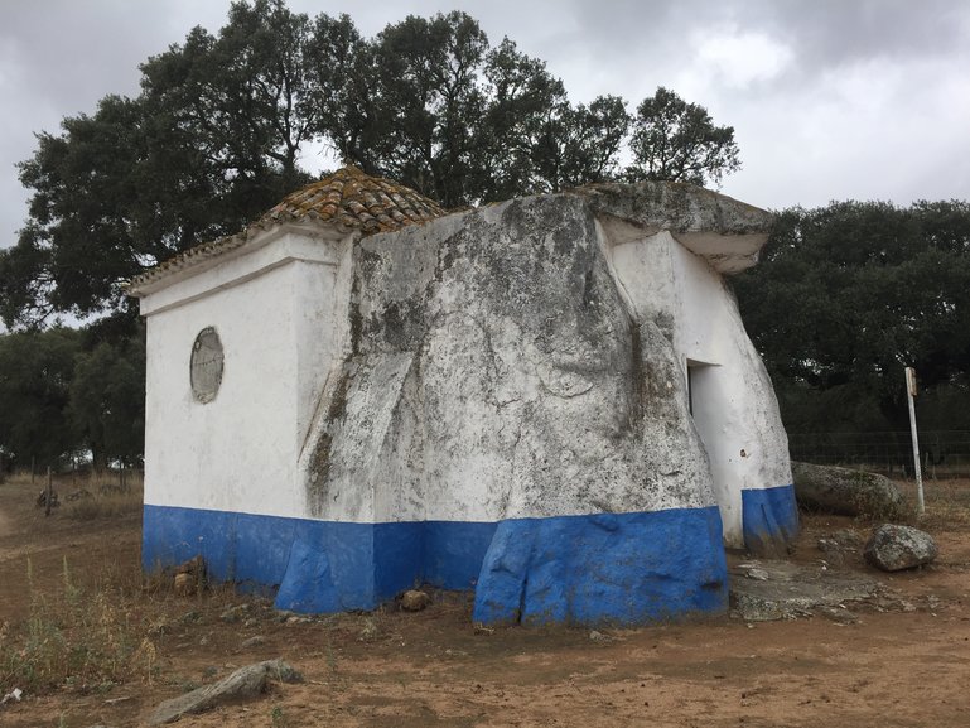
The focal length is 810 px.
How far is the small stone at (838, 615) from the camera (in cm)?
617.6
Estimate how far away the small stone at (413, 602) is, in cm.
694.9
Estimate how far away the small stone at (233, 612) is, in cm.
739.1
